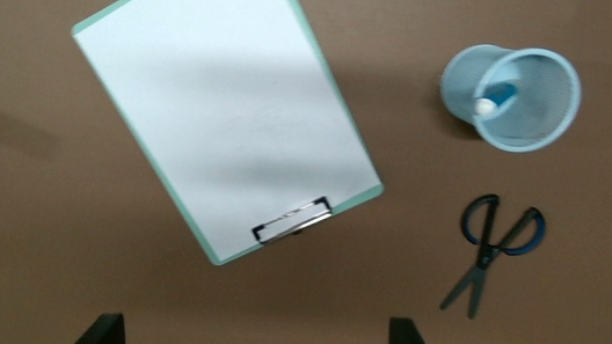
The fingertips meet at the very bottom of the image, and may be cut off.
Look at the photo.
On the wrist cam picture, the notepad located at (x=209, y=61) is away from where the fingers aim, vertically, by 13.2cm up.
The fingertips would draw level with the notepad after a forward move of 32.3cm.
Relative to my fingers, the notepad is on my left.
